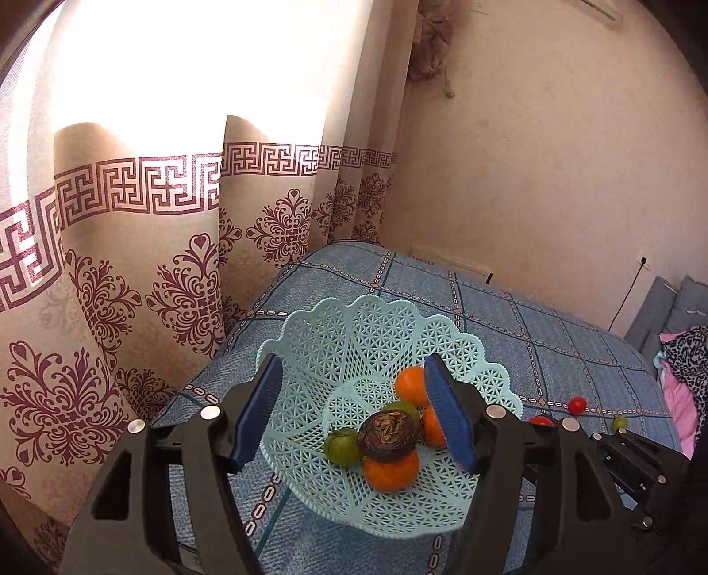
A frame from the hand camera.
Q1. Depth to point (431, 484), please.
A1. About 162 mm.

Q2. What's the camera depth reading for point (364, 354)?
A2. About 265 mm.

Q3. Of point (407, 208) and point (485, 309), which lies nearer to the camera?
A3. Point (485, 309).

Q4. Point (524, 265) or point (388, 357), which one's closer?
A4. Point (388, 357).

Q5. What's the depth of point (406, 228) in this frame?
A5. About 1244 mm.

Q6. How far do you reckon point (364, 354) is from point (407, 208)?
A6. About 1061 mm.

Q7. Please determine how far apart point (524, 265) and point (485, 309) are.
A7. About 970 mm.

